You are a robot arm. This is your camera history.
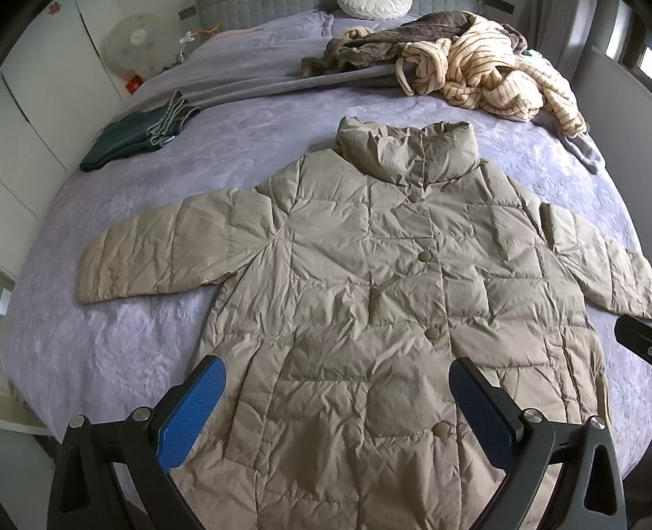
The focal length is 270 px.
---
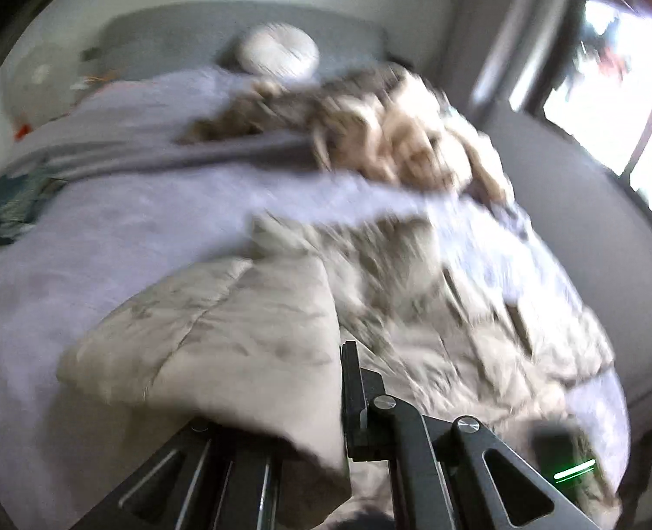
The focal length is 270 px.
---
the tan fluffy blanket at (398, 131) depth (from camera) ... 453 mm
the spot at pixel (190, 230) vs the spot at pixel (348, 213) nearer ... The spot at pixel (190, 230)
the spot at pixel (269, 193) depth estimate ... 407 mm
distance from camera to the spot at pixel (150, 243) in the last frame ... 280 mm
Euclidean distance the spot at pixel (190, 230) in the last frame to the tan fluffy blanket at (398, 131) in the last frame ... 402 mm
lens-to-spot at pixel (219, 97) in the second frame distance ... 611 mm
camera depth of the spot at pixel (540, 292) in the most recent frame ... 406 mm
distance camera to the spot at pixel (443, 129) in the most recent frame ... 487 mm
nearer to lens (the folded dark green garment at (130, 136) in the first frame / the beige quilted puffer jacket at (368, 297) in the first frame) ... The beige quilted puffer jacket
